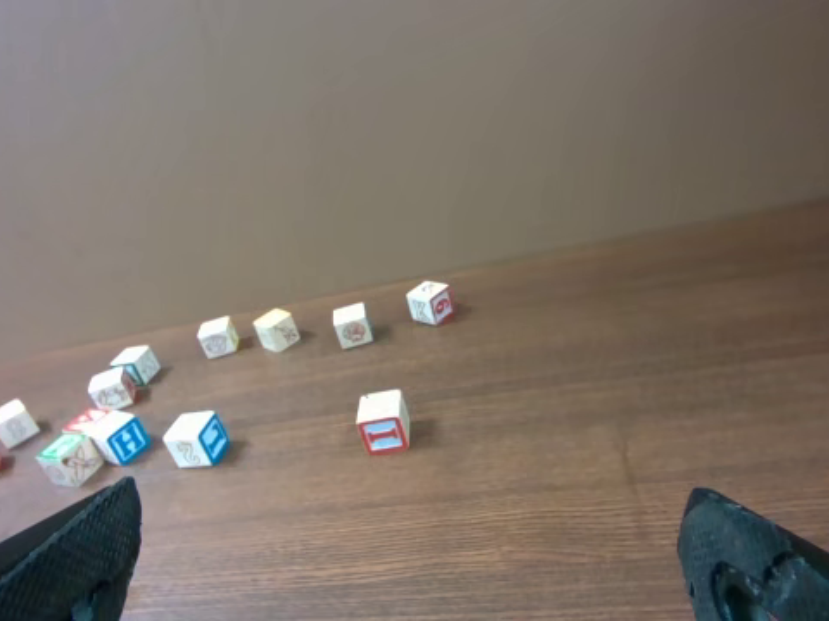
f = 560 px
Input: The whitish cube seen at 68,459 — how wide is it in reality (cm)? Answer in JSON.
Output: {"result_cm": 3.9}
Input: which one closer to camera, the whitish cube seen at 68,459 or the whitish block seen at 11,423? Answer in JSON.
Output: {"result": "whitish cube"}
